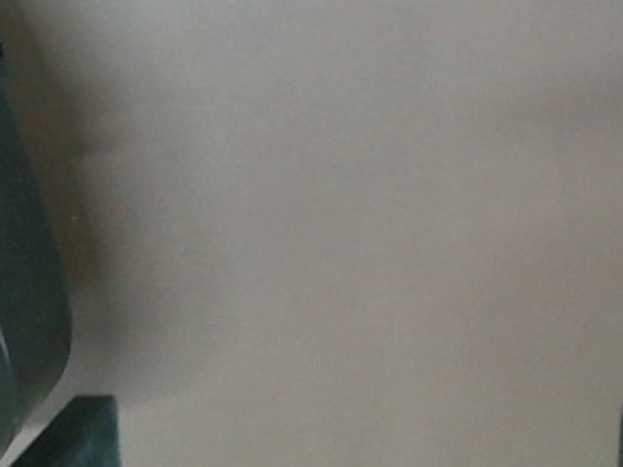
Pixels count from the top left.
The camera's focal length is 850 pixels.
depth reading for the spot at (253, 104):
62.7 centimeters.
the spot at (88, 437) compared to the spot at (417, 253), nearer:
The spot at (88, 437).
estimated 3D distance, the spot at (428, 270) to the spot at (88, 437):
52.6 centimeters.
